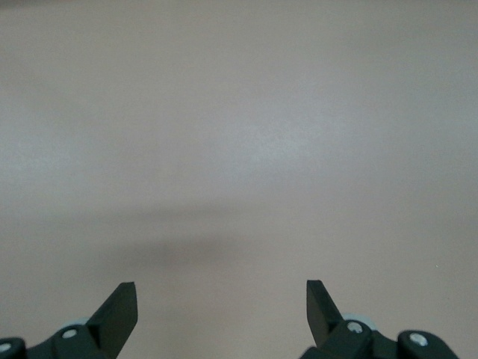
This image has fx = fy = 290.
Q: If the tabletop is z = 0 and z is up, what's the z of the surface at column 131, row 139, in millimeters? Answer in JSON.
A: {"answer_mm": 0}
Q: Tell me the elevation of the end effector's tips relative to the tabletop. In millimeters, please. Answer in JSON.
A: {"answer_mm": 437}
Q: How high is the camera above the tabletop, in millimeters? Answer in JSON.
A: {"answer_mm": 598}
